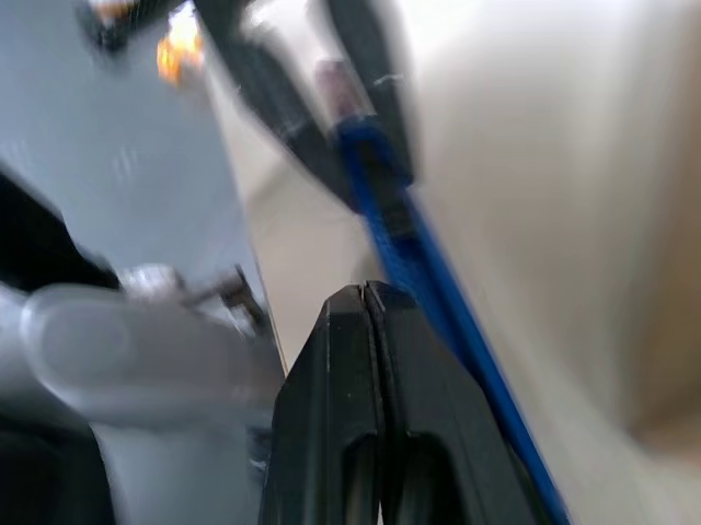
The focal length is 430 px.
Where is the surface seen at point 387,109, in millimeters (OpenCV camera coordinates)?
(11, -35, 102)

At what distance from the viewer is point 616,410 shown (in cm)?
7.9

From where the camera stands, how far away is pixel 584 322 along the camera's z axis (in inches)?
3.47

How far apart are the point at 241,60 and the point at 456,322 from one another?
0.243 ft

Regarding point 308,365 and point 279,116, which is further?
point 279,116

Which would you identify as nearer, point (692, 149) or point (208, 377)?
point (692, 149)

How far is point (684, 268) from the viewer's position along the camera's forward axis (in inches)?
3.47

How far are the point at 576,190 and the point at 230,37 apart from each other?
8.8 cm

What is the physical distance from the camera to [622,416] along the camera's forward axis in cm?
7.8

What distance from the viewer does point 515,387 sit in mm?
87

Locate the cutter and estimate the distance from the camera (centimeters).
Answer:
(439,295), 9.0 centimeters

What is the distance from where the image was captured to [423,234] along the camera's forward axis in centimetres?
9.8

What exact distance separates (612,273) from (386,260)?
1.90 inches

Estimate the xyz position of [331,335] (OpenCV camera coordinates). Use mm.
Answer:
(-2, 12, 68)

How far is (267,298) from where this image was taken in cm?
11.2

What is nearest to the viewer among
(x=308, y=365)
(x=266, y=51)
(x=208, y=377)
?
(x=308, y=365)

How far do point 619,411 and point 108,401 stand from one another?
30.3 cm

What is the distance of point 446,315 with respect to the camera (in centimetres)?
8.8
